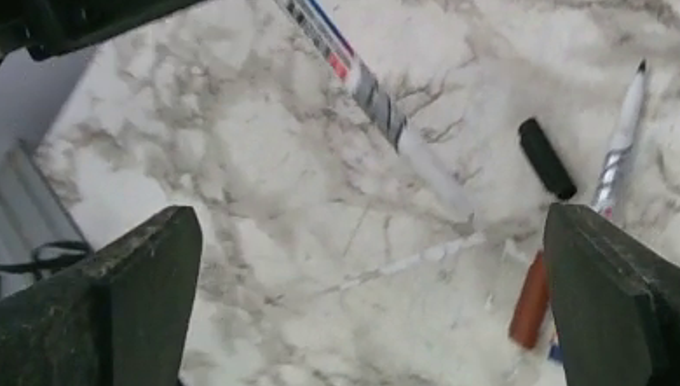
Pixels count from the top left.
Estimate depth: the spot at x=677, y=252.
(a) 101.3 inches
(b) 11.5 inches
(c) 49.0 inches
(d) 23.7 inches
b
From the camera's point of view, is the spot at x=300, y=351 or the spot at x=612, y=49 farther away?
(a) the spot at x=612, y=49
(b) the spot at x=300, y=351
b
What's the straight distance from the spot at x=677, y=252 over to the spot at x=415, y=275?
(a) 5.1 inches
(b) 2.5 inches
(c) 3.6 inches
a
